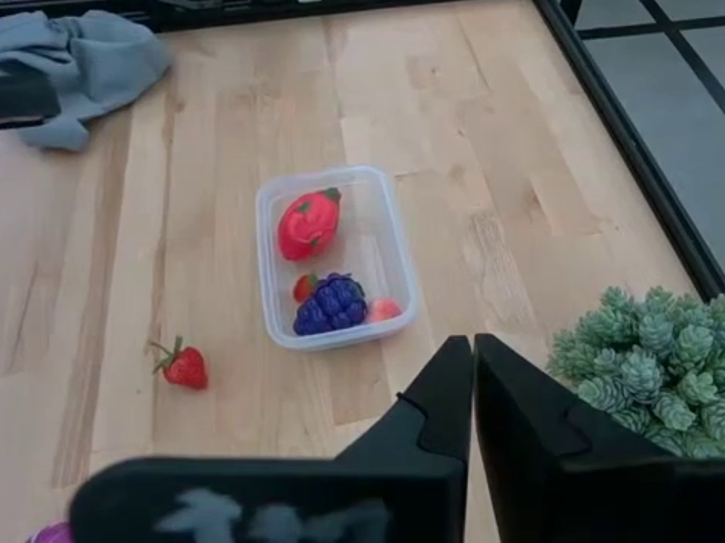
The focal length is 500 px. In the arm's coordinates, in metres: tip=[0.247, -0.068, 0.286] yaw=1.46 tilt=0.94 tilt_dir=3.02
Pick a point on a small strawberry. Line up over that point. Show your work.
Small strawberry: pixel (182, 364)
Spot straight below the gripper: (433, 520)
Gap right in the image ≈ -0.197 m
Gap up in the image ≈ 0.107 m
Image right, in the arm's axes = (cos(yaw), sin(yaw)) = (cos(1.46), sin(1.46)) = (0.111, 0.994)
Image up, in the arm's axes = (-sin(yaw), cos(yaw)) = (-0.994, 0.111)
Move = gap right × image right + gap up × image up = -0.197 × (0.111, 0.994) + 0.107 × (-0.994, 0.111) = (-0.128, -0.184) m
New position = tip + move = (0.247, -0.068) + (-0.128, -0.184) = (0.119, -0.252) m
Distance to move = √((-0.128)² + (-0.184)²) = 0.224 m
Lined up before the move (within 0.02 m)? 0.224 ≥ 0.02, so no
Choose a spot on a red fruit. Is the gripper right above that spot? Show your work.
Red fruit: pixel (308, 221)
Spot straight below the gripper: (433, 520)
Gap right in the image ≈ -0.110 m
Gap up in the image ≈ 0.234 m
Image right, in the arm's axes = (cos(yaw), sin(yaw)) = (cos(1.46), sin(1.46)) = (0.111, 0.994)
Image up, in the arm's axes = (-sin(yaw), cos(yaw)) = (-0.994, 0.111)
Move = gap right × image right + gap up × image up = -0.110 × (0.111, 0.994) + 0.234 × (-0.994, 0.111) = (-0.245, -0.083) m
New position = tip + move = (0.247, -0.068) + (-0.245, -0.083) = (0.002, -0.151) m
Distance to move = √((-0.245)² + (-0.083)²) = 0.259 m
Lined up (within 0.02 m)? 0.259 ≥ 0.02, so no
